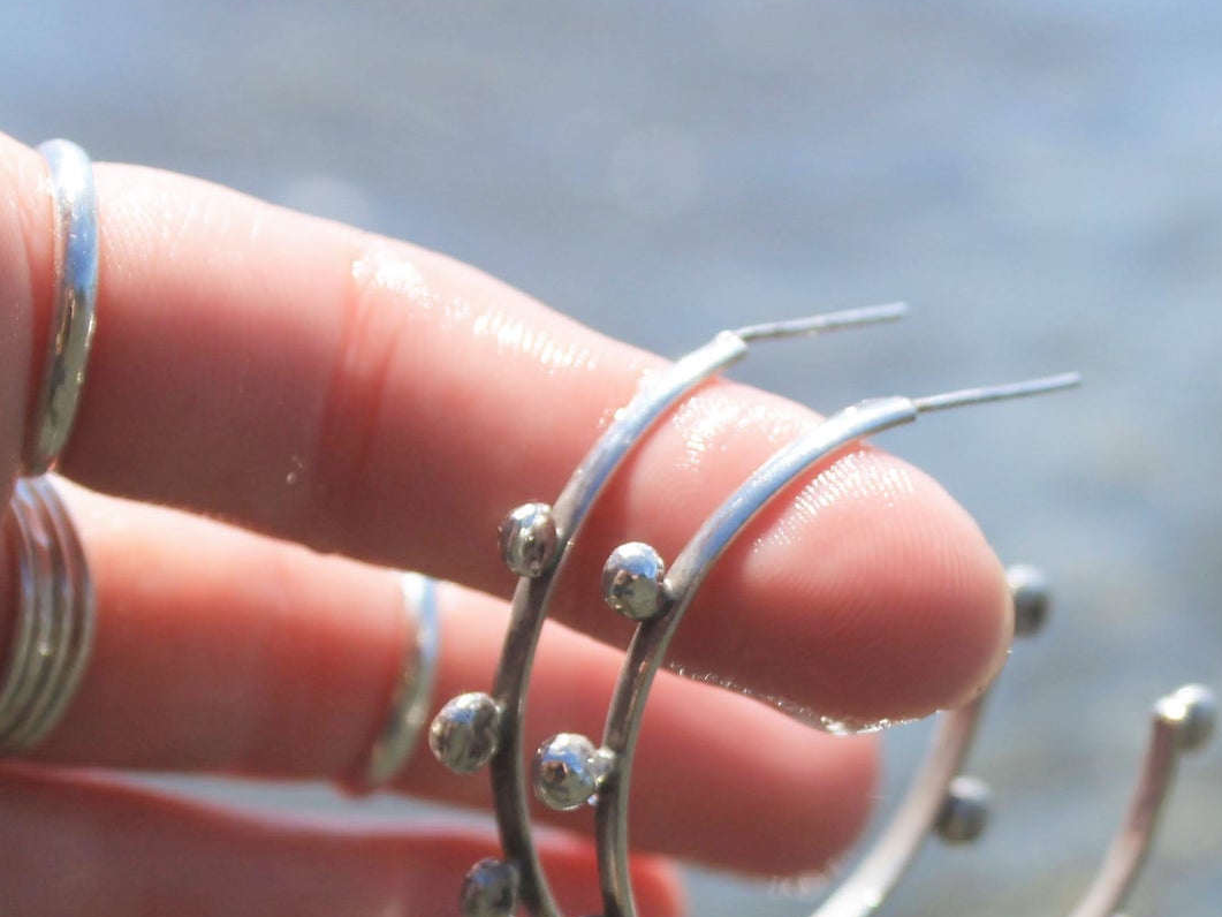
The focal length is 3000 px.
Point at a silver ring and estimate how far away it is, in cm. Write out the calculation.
Location: (67, 304)
Edge pixels: (47, 470), (81, 151)
Size in pixels = √((81 - 47)² + (470 - 151)²) = 321 px
Actual size ≈ 1.8 cm
Distance = focal length × actual size / size in pixels = 3000 × 1.8 / 321 = 16.8 cm
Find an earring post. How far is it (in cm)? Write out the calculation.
Location: (822, 323)
Edge pixels: (734, 335), (905, 310)
Size in pixels = √((905 - 734)² + (335 - 310)²) = 173 px
Actual size ≈ 1.0 cm
Distance = focal length × actual size / size in pixels = 3000 × 1.0 / 173 = 17.3 cm
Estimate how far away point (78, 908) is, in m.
0.188
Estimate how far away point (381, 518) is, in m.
0.172
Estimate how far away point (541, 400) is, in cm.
16.7
